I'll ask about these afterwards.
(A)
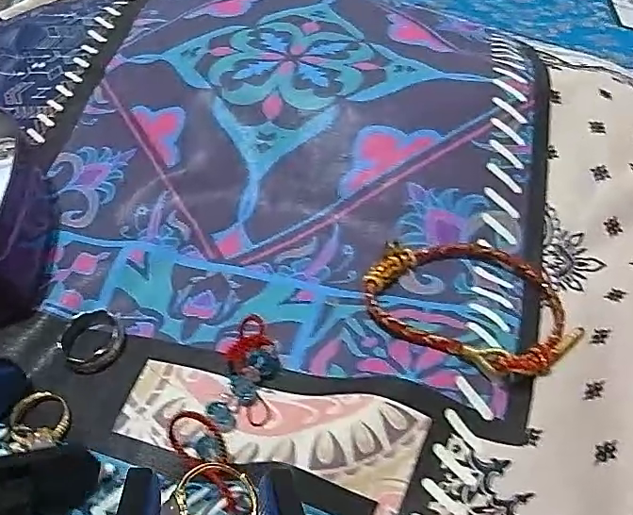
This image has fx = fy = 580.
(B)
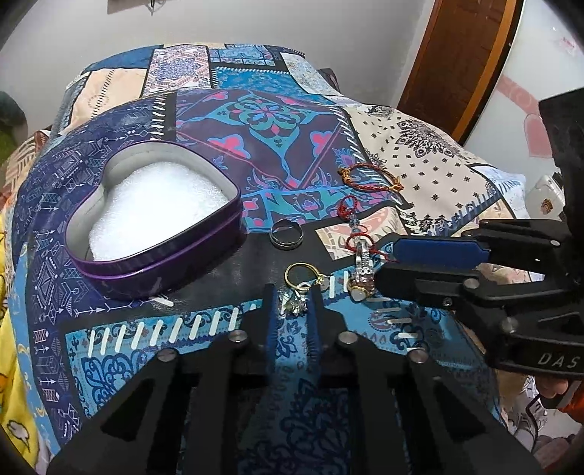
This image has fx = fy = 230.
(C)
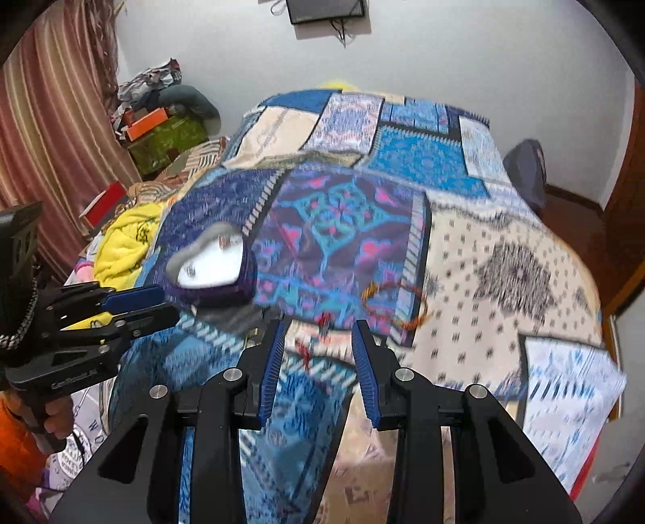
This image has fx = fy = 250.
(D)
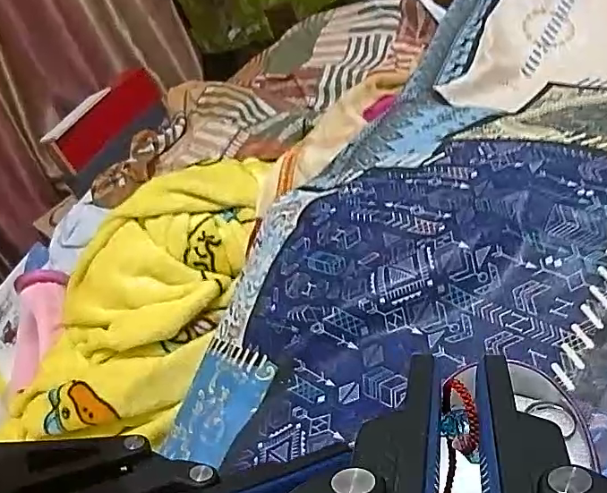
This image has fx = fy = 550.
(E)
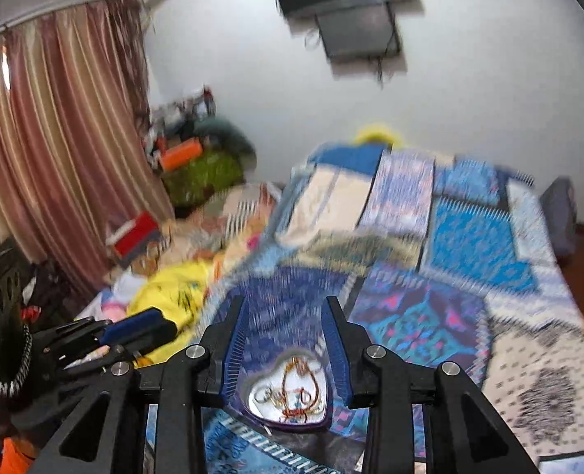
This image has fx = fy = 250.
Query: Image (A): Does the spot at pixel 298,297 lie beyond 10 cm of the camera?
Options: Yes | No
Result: Yes
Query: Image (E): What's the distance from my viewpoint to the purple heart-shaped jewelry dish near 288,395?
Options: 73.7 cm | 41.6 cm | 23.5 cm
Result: 23.5 cm
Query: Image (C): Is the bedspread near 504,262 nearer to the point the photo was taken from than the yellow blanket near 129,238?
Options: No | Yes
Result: Yes
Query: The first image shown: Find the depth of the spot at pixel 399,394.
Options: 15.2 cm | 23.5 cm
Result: 15.2 cm
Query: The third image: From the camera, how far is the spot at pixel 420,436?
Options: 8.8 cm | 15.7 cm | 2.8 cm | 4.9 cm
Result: 4.9 cm
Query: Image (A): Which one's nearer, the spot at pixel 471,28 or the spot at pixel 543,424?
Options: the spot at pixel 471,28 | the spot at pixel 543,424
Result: the spot at pixel 543,424
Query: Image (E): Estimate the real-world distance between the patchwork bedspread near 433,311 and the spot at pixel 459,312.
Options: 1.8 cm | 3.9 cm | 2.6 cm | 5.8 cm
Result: 3.9 cm
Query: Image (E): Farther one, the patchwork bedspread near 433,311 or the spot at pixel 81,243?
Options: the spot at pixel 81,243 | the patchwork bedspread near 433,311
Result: the spot at pixel 81,243
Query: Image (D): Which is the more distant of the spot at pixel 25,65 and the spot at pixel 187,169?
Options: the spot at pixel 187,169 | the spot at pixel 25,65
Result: the spot at pixel 25,65
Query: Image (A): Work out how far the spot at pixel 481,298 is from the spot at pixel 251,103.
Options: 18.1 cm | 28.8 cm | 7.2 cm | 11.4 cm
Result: 11.4 cm
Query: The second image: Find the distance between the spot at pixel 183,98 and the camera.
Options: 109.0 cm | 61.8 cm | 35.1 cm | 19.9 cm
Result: 19.9 cm
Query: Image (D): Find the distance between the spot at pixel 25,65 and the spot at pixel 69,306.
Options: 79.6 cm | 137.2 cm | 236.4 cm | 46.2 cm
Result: 137.2 cm
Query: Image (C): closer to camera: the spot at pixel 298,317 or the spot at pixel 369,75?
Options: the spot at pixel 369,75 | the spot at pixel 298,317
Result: the spot at pixel 298,317
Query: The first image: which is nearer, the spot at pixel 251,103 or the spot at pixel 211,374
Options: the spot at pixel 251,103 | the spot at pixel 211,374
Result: the spot at pixel 211,374
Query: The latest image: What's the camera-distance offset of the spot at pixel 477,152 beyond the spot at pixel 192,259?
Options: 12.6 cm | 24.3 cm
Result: 24.3 cm
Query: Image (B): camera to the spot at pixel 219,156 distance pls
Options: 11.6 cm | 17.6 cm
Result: 17.6 cm
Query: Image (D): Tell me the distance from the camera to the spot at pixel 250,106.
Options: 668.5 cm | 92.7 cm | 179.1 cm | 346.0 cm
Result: 92.7 cm
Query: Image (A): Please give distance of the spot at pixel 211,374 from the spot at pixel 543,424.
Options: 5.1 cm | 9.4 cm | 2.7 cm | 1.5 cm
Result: 9.4 cm
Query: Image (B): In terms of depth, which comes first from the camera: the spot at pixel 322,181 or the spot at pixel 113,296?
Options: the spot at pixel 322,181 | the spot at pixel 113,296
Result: the spot at pixel 113,296
